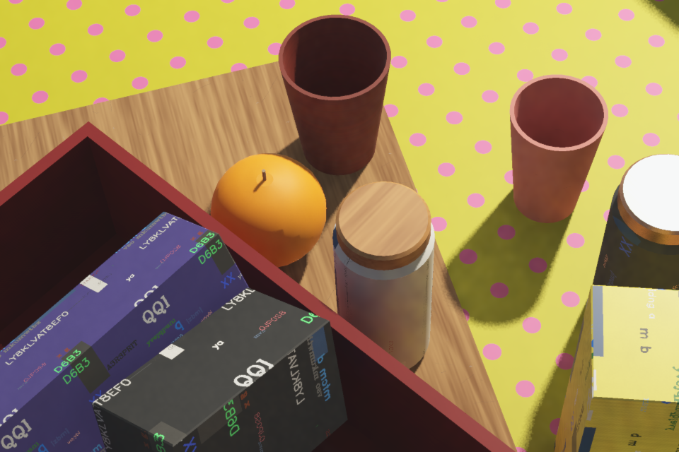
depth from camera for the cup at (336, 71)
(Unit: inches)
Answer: 41 inches.
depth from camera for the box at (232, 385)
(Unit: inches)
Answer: 29 inches.
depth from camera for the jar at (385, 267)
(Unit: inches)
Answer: 33 inches.
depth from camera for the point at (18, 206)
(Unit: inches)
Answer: 36 inches.
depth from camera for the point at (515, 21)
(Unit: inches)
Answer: 44 inches.
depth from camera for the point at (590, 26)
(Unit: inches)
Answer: 44 inches.
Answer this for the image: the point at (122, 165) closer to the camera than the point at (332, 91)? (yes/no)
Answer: Yes.
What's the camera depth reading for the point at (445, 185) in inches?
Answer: 41 inches.
